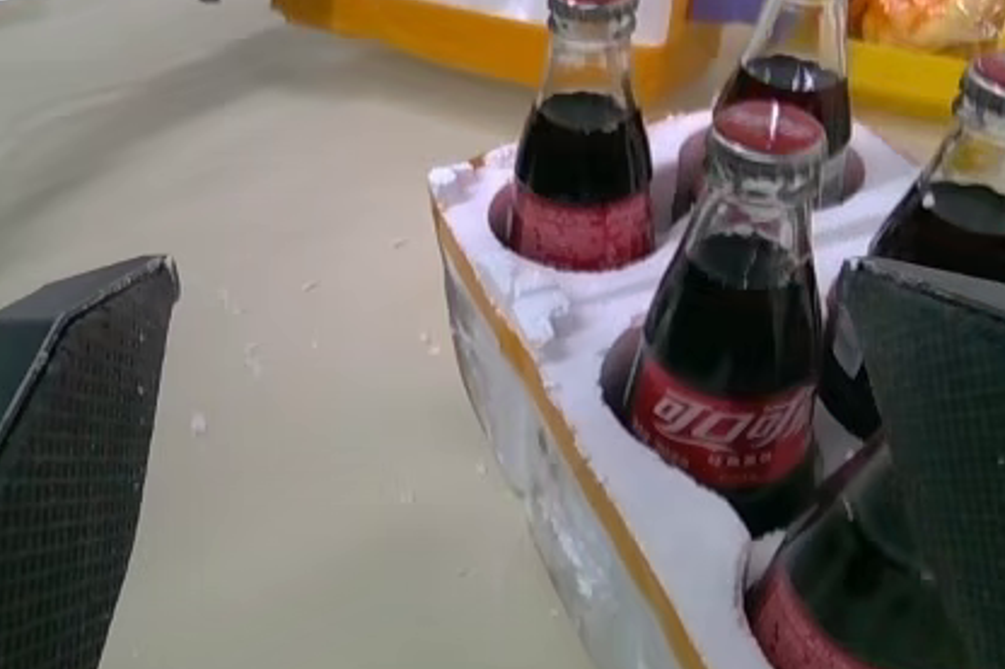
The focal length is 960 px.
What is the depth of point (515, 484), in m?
0.351
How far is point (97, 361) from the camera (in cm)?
7.8
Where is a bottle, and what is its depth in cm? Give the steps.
Position in the image: (709, 382)
Edges: (648, 313), (819, 319)
Size in the image = sqrt((819 - 648)**2 + (319 - 313)**2) = 171 px
Physical size ~ 4.3 cm
Depth = focal length * physical size / size in the image = 960 * 4.3 / 171 = 24.1 cm
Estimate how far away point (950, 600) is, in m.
0.081
